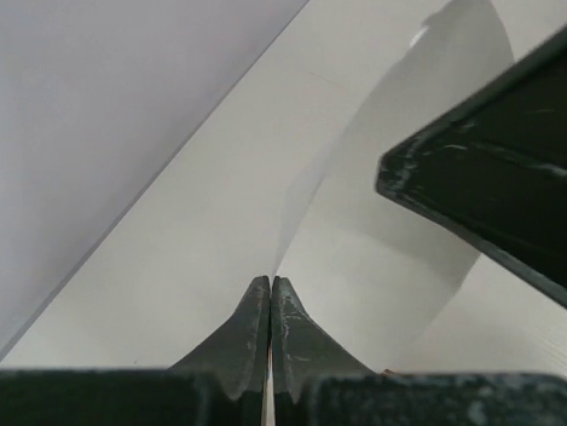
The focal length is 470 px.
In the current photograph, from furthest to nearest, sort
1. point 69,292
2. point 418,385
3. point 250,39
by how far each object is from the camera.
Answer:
point 250,39
point 69,292
point 418,385

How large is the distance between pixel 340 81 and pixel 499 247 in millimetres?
548

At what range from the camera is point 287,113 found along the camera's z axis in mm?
637

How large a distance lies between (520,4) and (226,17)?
372 mm

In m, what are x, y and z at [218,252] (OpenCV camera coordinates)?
(-0.081, 0.049, 0.584)

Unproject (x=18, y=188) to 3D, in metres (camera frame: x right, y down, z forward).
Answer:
(-0.325, -0.030, 0.573)

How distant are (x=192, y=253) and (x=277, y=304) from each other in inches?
19.44

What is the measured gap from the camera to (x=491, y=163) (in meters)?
0.113

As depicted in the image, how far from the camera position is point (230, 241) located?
58.4cm

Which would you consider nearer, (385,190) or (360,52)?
(385,190)

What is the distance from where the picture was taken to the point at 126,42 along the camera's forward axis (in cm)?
57.8

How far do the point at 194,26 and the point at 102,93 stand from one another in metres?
0.151

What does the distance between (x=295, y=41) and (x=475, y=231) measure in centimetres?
62.8

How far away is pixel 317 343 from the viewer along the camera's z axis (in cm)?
9.2

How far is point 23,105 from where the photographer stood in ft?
1.738

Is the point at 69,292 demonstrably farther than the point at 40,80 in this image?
Yes

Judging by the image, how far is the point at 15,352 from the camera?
644mm

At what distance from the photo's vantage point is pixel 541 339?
417 millimetres

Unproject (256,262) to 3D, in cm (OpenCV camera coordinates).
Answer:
(-3.2, 5.8, 55.8)

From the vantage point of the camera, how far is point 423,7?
62.5 cm

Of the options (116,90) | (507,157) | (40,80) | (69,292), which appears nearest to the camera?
(507,157)

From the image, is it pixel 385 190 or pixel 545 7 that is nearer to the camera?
pixel 385 190

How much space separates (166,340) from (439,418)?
566 mm
